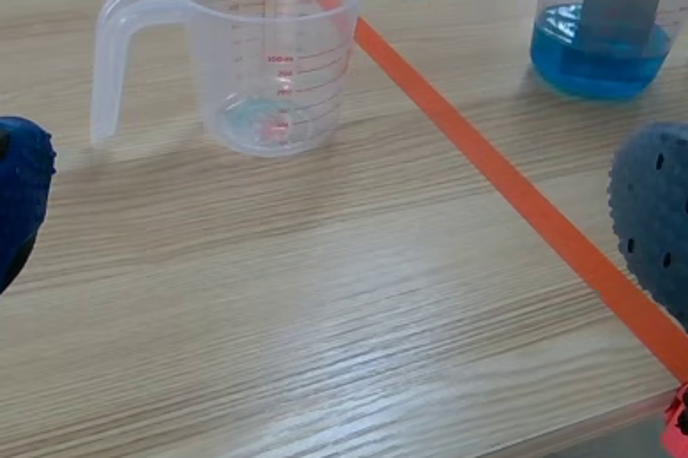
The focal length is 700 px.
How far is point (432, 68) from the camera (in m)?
0.448
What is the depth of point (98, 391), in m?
0.248
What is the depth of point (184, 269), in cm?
29.9
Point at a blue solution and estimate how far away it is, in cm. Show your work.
Position in the image: (584, 64)
Edges: (533, 36), (657, 72)
Size in pixels = √((657 − 533)² + (72 − 36)²) = 129 px
Real size ≈ 7.3 cm
Depth = focal length × real size ÷ size in pixels = 700 × 7.3 ÷ 129 = 39.6 cm
